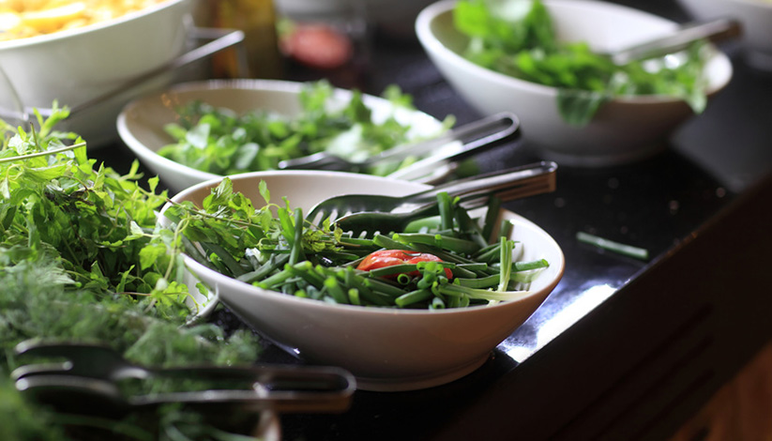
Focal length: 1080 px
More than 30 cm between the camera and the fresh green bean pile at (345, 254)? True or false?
true
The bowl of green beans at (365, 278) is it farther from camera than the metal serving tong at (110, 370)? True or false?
true
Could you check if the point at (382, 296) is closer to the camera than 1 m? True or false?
true
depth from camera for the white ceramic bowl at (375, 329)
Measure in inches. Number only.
26.5
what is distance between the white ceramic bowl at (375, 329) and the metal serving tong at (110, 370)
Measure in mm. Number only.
167
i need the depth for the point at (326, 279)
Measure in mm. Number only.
694
